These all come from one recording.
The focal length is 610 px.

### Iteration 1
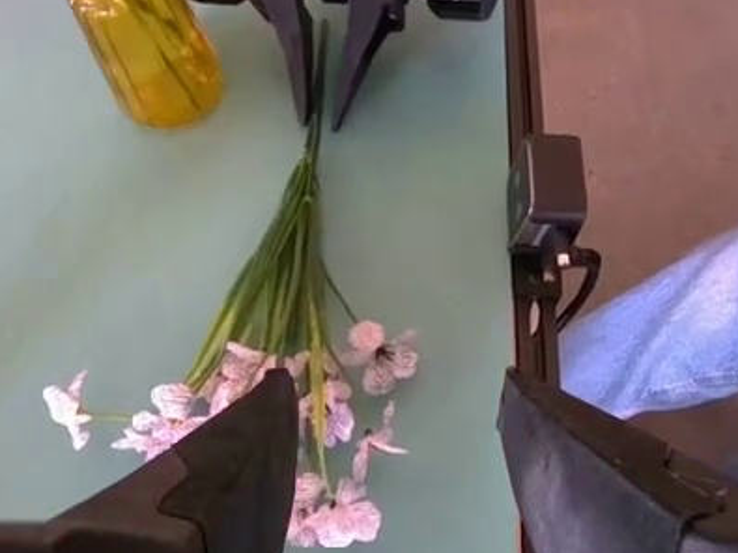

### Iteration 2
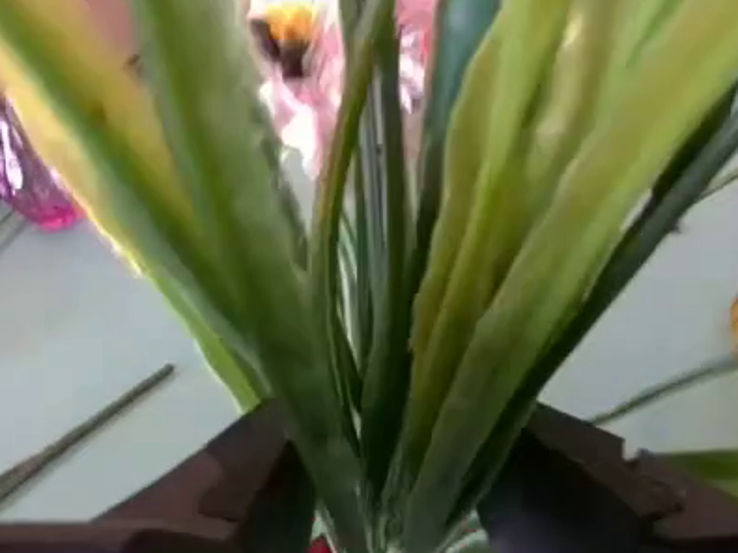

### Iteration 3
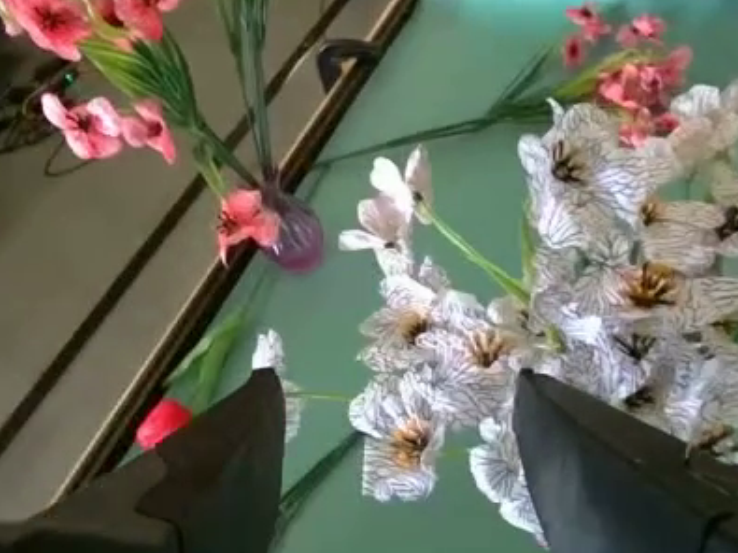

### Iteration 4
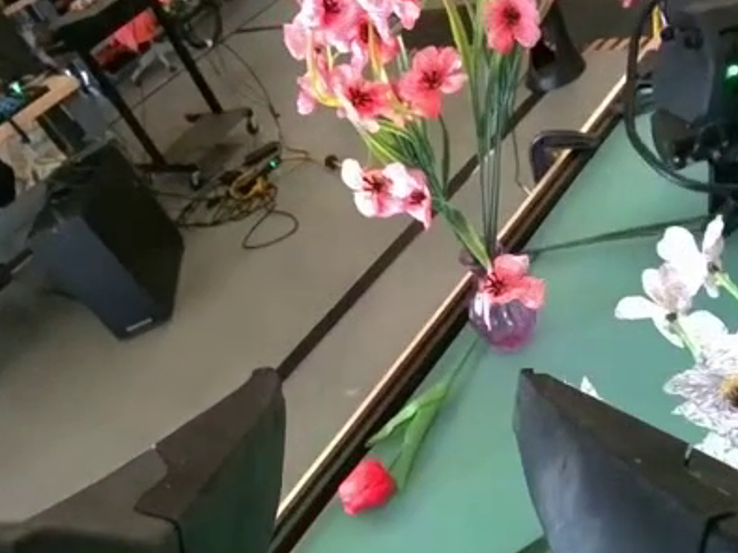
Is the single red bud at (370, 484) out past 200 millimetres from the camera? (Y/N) Y
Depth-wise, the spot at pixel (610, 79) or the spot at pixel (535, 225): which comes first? the spot at pixel (535, 225)
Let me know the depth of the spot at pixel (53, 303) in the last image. 2994 millimetres
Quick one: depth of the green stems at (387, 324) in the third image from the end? 82 millimetres
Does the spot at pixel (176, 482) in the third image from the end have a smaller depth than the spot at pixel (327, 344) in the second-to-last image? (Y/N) Y
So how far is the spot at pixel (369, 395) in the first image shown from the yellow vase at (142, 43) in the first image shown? 218 millimetres
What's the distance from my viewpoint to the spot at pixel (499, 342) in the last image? 560 millimetres
